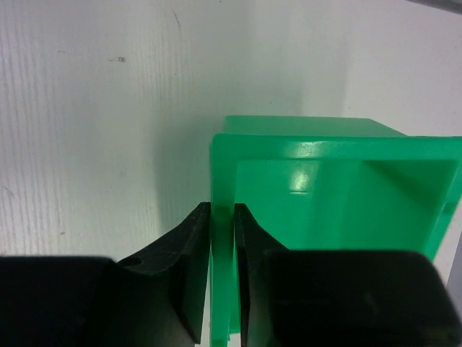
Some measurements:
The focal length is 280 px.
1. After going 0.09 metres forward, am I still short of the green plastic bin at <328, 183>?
no
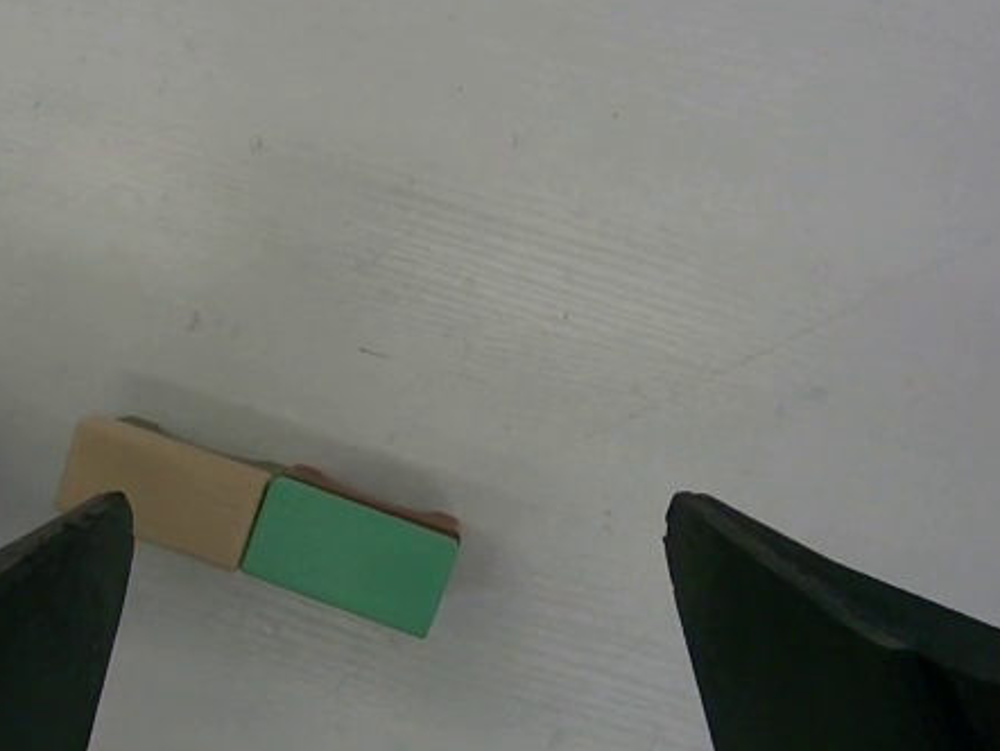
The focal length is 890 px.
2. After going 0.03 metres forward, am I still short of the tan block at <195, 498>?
yes
